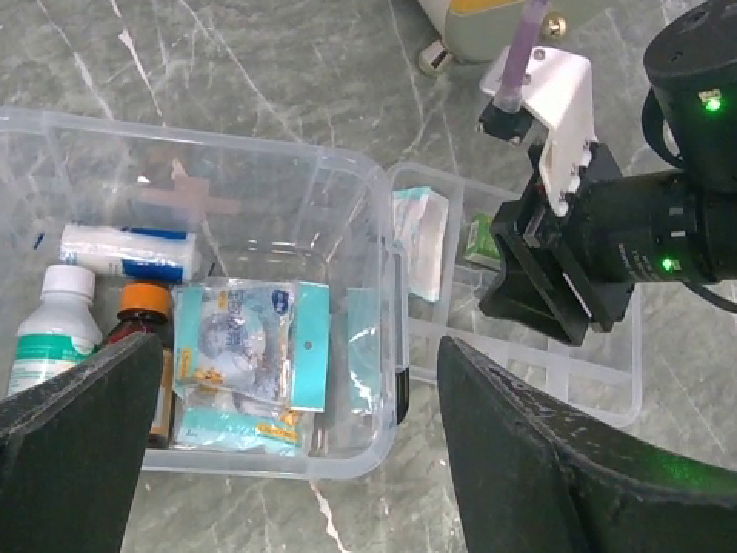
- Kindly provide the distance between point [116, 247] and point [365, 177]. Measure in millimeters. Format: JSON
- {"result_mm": 160}
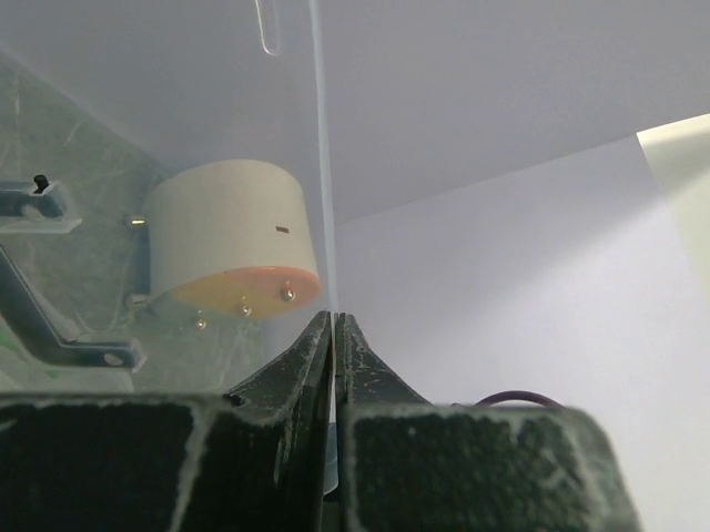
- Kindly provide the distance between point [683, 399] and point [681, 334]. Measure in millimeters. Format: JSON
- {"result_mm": 118}
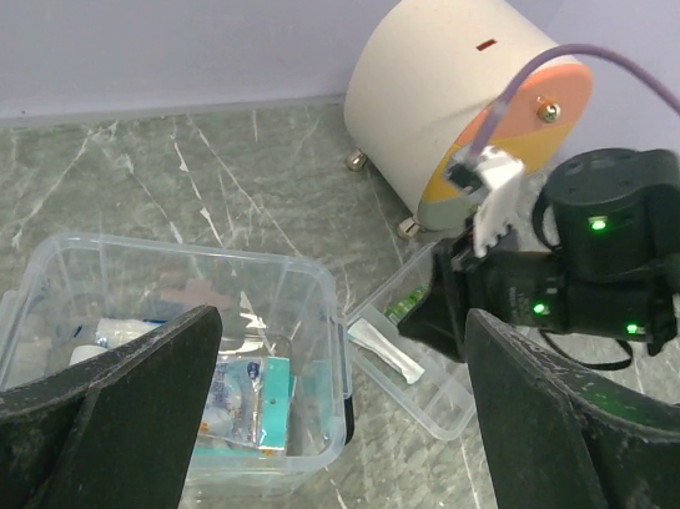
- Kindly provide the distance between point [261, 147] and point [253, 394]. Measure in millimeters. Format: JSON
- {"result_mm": 351}
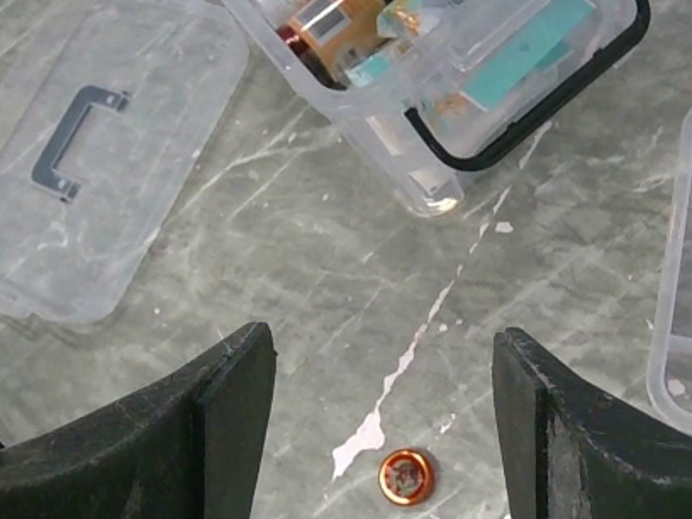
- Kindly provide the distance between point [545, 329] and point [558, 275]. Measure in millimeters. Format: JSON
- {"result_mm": 28}
